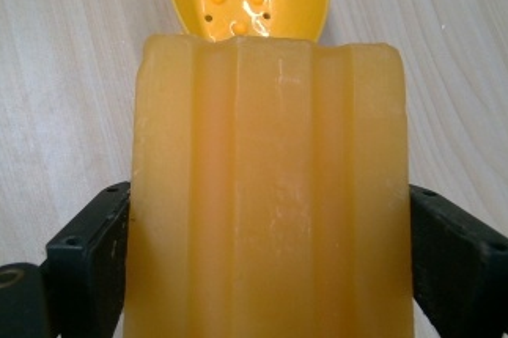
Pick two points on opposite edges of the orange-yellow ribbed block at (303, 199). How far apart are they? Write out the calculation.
Physical size ≈ 6.6 cm
Edge pixels: (132, 199), (408, 199)
Apparent size = 408 − 132 = 276 px
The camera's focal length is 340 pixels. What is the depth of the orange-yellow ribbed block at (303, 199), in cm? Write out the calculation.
Depth = focal length × physical size / apparent size = 340 × 6.6 / 276 = 8.1 cm
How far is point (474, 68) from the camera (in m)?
0.225
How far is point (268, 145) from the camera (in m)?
0.080
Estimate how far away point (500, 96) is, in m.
0.225
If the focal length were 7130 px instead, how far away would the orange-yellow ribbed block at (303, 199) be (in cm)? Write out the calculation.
Depth = focal length × physical size / apparent size = 7130 × 6.6 / 276 = 170.5 cm
